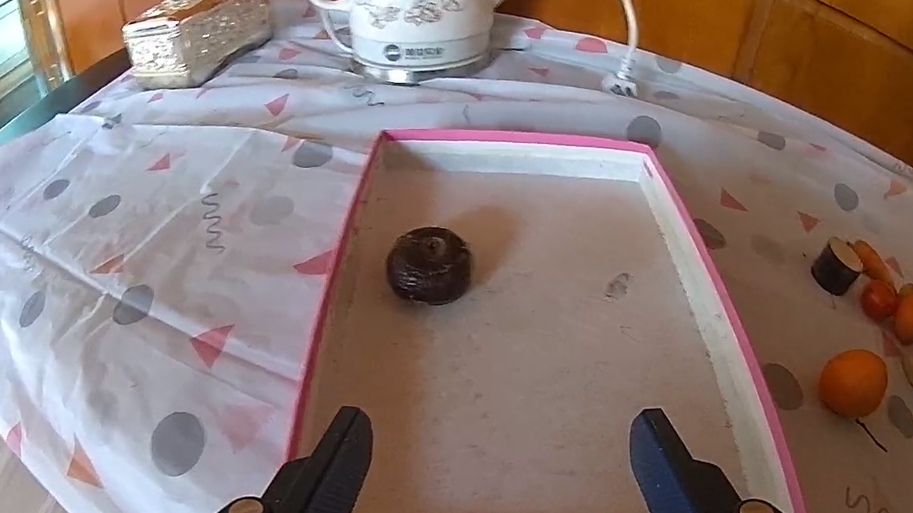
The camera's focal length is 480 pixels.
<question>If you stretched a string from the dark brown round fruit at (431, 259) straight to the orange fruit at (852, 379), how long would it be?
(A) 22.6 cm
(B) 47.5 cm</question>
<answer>(A)</answer>
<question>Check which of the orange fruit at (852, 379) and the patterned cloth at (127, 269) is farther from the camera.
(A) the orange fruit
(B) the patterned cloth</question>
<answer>(B)</answer>
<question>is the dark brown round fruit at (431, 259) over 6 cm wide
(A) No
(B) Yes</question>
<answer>(A)</answer>
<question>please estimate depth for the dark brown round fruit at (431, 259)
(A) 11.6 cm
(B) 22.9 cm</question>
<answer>(B)</answer>
